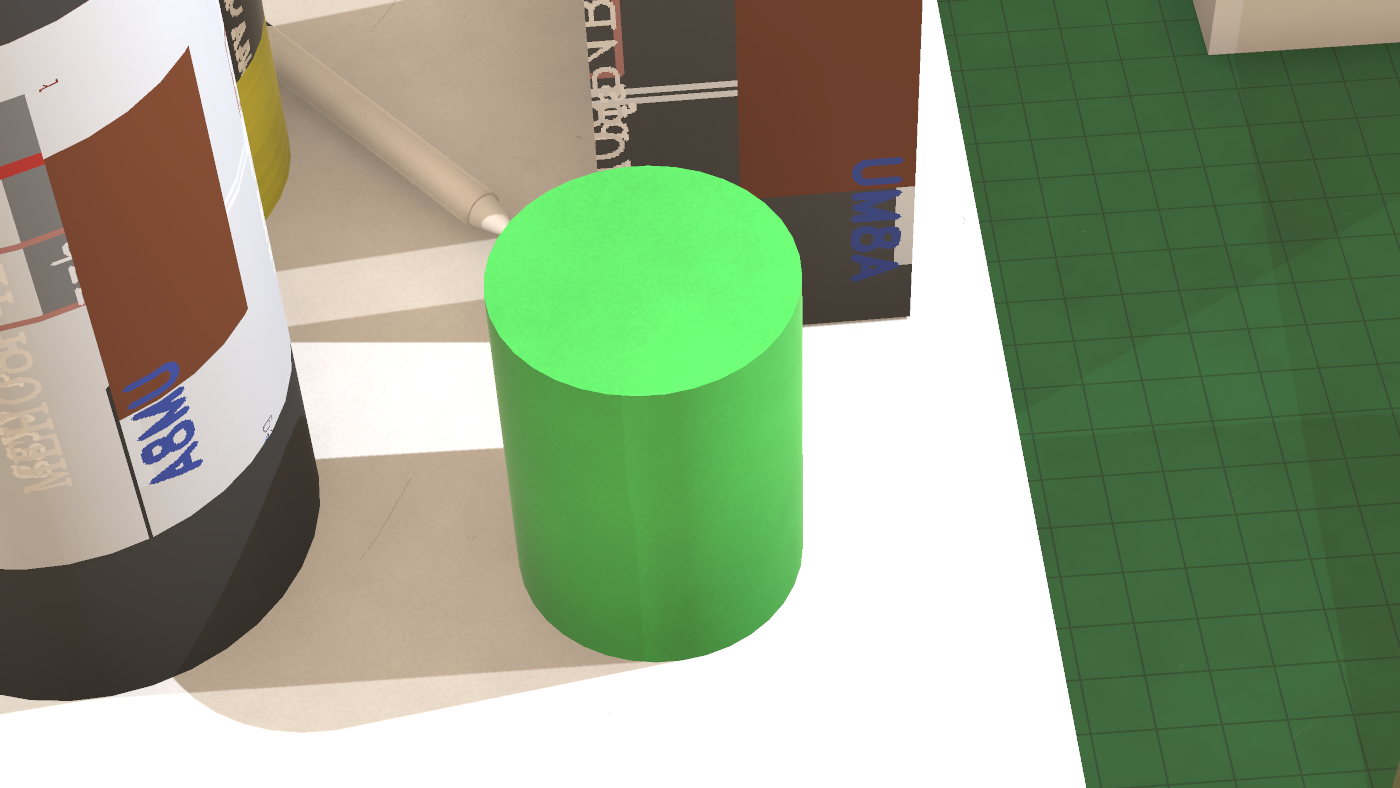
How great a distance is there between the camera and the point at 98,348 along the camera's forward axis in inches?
17.46

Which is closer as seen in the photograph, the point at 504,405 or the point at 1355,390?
the point at 504,405

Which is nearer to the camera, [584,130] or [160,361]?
[160,361]

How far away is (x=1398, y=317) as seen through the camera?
5.248ft

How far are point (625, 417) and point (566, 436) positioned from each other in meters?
0.014

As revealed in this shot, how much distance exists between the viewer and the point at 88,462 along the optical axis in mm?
460

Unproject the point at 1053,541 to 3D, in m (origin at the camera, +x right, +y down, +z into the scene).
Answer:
(0.194, 0.081, 1.497)

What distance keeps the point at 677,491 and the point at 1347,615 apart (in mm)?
1052

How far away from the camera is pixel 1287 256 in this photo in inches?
64.37

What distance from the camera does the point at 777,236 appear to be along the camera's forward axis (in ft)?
1.560

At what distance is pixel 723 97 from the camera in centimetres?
51.4

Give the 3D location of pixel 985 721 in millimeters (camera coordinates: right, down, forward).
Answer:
(52, 60, 497)

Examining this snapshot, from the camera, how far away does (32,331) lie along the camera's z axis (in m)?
0.435

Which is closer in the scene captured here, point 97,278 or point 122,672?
point 97,278

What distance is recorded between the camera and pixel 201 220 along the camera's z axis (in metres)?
0.448

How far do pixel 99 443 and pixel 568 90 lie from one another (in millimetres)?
187

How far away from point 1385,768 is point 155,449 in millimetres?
1044
